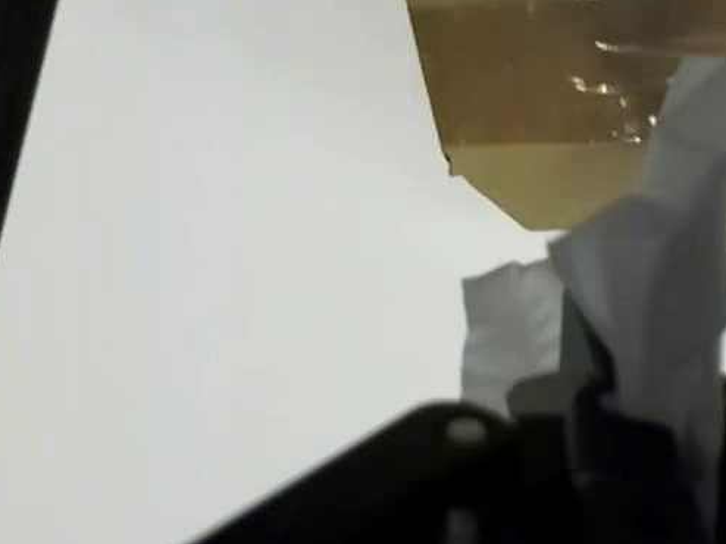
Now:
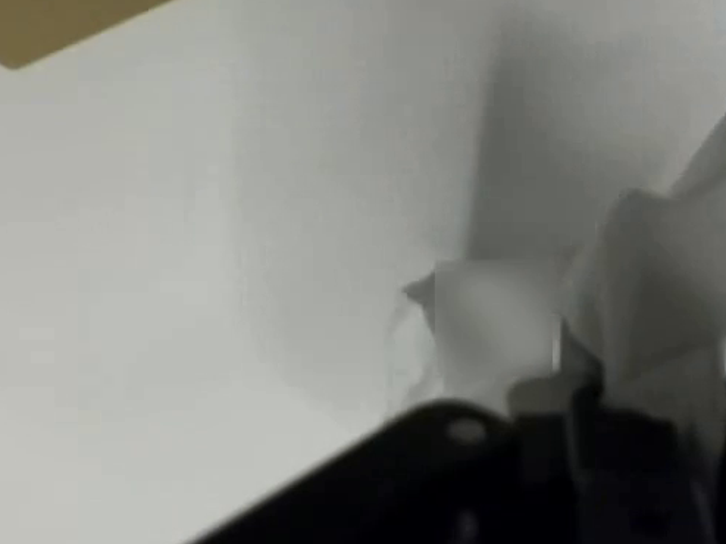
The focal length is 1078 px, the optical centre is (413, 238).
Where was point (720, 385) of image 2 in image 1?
on the gripper
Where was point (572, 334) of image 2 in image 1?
on the gripper
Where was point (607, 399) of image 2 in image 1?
on the gripper
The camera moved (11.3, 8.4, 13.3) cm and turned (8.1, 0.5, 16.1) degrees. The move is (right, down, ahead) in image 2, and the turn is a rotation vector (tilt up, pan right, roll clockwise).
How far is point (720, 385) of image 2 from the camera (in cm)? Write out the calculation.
In image 1: it moves with the camera, so can't triangulate
Depth ≈ 13.2 cm
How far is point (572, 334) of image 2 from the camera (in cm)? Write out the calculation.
In image 1: it moves with the camera, so can't triangulate
Depth ≈ 15.6 cm
